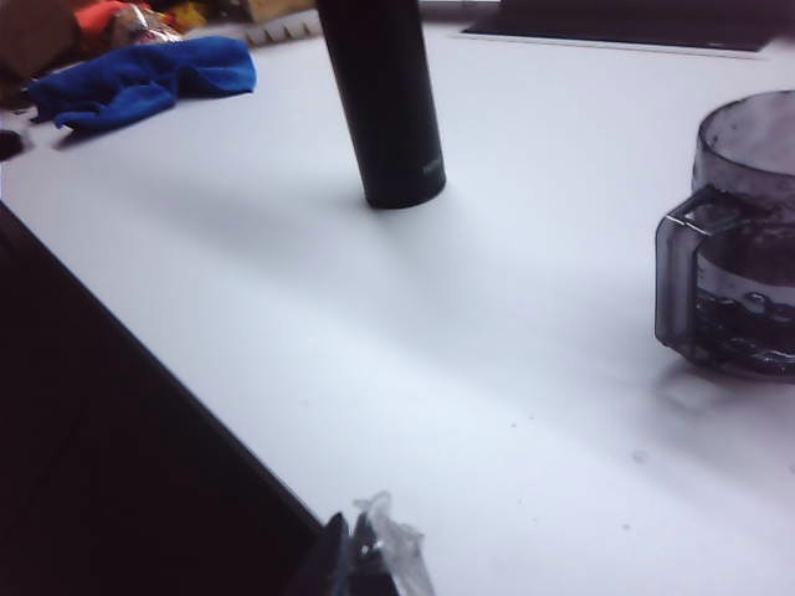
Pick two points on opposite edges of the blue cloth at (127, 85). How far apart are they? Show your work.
Real size ~ 29.6 cm
Endpoints: (38, 109), (247, 53)
Apparent size = sqrt((247 - 38)**2 + (109 - 53)**2) = 216 px
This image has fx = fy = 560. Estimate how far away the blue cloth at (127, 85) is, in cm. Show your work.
Depth = focal length * real size / apparent size = 560 * 29.6 / 216 = 76.7 cm
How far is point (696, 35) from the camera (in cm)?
57.7
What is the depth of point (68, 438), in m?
1.294
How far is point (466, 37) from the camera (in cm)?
72.4
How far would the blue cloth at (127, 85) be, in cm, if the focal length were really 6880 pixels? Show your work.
Depth = focal length * real size / apparent size = 6880 * 29.6 / 216 = 942.8 cm
